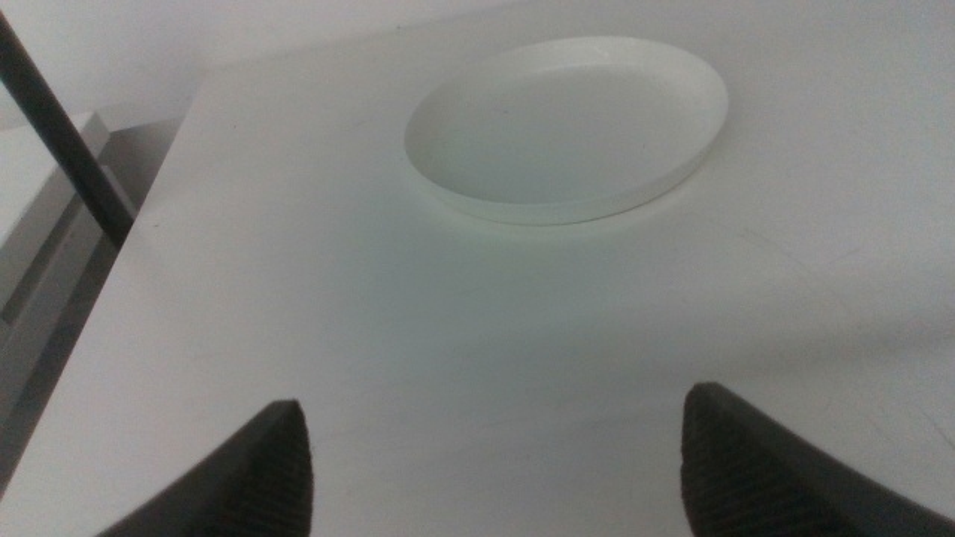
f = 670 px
Operator: If the gripper moves 10 centimeters in the direction it points, is it still short of the dark pole, or not?
Robot: Yes.
Operator: For alignment with the dark pole, what lateral step should the arm take?
Robot: For the dark pole: 24.4 centimeters to the left.
